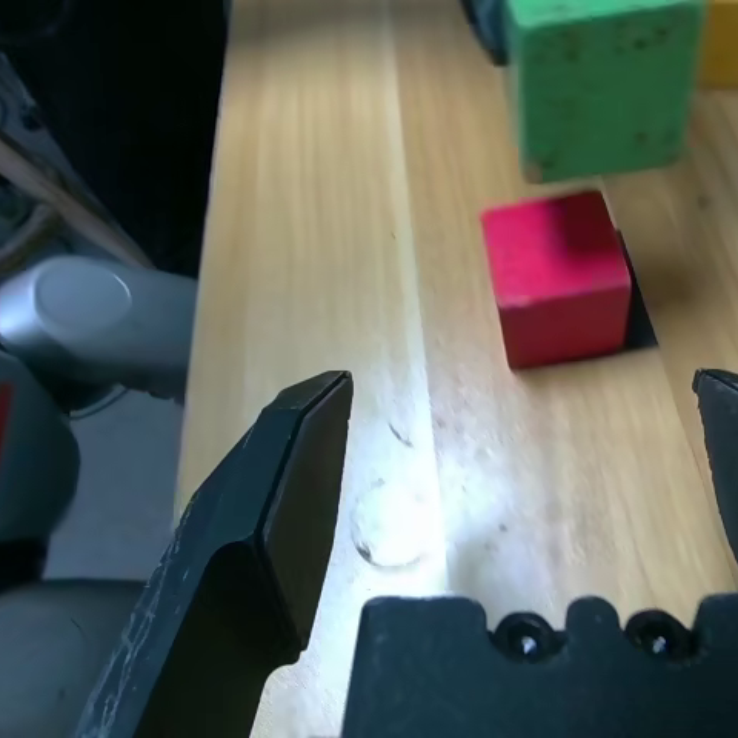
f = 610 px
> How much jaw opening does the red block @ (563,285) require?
3.9 cm.
